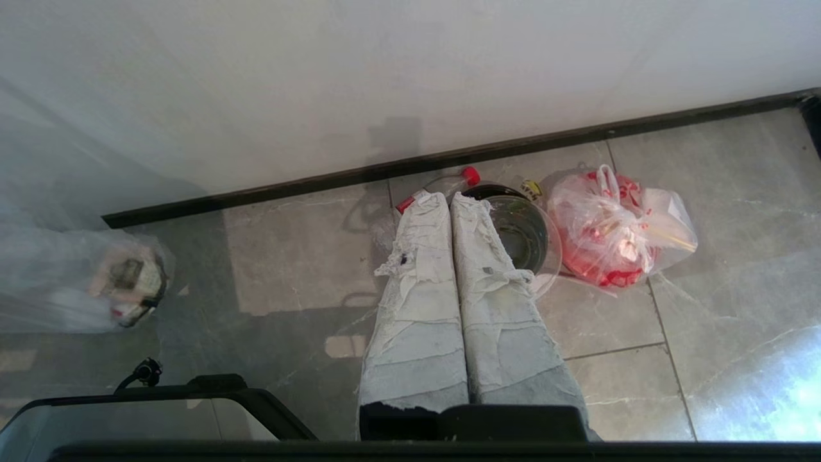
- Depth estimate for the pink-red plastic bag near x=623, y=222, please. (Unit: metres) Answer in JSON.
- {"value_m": 0.607}
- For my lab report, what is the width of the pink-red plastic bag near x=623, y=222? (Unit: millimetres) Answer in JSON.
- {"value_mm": 188}
